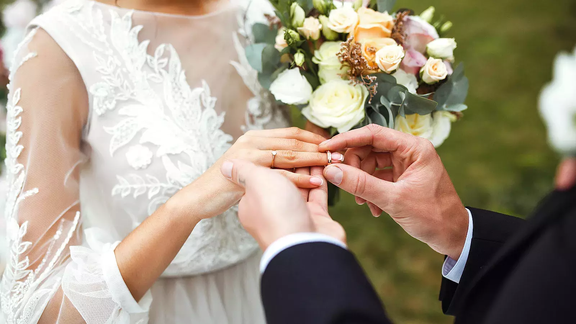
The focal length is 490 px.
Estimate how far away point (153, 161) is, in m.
0.770
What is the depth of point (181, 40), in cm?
84.0
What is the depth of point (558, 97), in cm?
42.0
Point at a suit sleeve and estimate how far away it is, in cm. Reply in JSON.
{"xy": [318, 288], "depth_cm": 49.0}
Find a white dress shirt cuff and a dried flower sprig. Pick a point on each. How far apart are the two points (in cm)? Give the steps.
White dress shirt cuff: pixel (293, 242), depth: about 52.8 cm
Dried flower sprig: pixel (357, 66), depth: about 73.0 cm
Gap in the image plane: about 24.9 cm
Depth gap = 73.0 - 52.8 = 20.2 cm
Distance = sqrt(gap in the image plane^2 + depth gap^2) = sqrt(24.9^2 + 20.2^2) = 32.1 cm
